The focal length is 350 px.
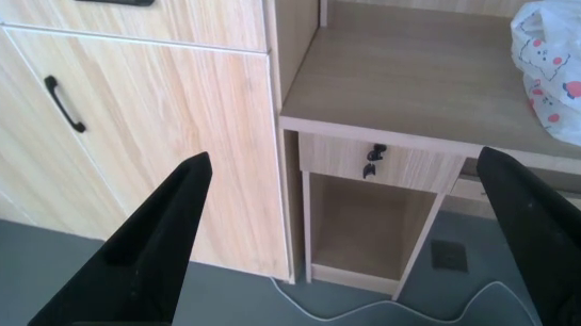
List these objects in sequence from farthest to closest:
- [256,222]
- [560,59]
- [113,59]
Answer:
[256,222] > [113,59] > [560,59]

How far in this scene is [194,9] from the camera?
0.493 meters

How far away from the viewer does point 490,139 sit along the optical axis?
53.5 centimetres

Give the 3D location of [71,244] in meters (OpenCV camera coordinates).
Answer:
(-0.792, 0.298, 1.279)

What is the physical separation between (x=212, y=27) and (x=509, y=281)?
1.120m

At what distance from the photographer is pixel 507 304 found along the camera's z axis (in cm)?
99.6

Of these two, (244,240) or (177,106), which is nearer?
(177,106)

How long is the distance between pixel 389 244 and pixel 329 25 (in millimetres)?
656

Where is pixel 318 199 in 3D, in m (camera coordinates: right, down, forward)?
(0.075, 0.098, 0.900)

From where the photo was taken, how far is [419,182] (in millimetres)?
633

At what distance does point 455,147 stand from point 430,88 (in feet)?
0.462

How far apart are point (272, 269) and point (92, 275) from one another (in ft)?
3.200

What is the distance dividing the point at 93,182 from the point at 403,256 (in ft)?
2.822

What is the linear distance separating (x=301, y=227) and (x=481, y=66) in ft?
1.879

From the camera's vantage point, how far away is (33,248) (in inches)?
50.34

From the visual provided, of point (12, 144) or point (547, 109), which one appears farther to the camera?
point (12, 144)

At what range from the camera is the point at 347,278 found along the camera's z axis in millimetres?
1038

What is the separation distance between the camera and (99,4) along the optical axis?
0.527 metres

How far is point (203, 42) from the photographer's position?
52.6cm

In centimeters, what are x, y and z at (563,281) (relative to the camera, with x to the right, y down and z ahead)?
(6.8, 3.0, 8.0)

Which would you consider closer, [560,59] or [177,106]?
[560,59]

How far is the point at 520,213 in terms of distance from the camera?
99mm

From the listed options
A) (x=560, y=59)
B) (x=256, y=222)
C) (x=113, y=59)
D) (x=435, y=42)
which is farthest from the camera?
(x=256, y=222)
